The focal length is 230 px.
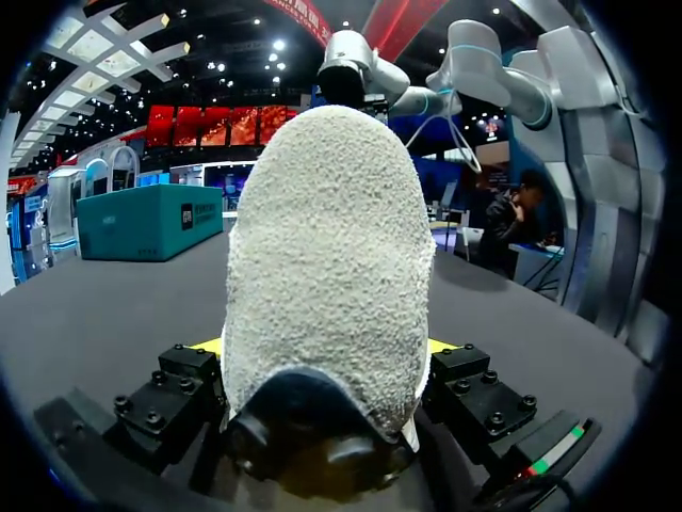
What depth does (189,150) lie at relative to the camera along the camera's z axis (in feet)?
14.67

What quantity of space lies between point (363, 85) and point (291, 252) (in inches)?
14.05

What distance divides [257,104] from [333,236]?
246.77 inches

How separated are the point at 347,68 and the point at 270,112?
6.26 metres

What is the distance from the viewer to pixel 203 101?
4.12m

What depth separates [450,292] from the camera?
26.5 centimetres

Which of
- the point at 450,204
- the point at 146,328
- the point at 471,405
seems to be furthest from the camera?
the point at 450,204

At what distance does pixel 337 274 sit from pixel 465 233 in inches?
75.38

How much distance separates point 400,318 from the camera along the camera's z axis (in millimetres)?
56

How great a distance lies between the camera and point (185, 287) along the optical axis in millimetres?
238

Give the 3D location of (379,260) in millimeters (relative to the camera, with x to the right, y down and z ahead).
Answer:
(12, 1, 57)

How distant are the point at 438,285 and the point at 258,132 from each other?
6.17 metres

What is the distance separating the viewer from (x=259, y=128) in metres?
5.07

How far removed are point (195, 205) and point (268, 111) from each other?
6.12 m

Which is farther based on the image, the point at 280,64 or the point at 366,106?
the point at 280,64

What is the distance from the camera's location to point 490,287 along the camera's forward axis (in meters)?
0.28

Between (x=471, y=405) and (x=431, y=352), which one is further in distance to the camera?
(x=431, y=352)

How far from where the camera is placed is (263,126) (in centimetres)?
509.8

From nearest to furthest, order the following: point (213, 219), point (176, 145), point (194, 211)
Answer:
1. point (194, 211)
2. point (213, 219)
3. point (176, 145)

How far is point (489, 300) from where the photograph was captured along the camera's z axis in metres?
0.24

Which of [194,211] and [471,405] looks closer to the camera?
[471,405]

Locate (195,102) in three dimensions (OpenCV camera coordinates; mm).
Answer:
(-3627, -4002, 4075)

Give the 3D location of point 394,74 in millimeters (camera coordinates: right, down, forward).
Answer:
(128, -381, 348)
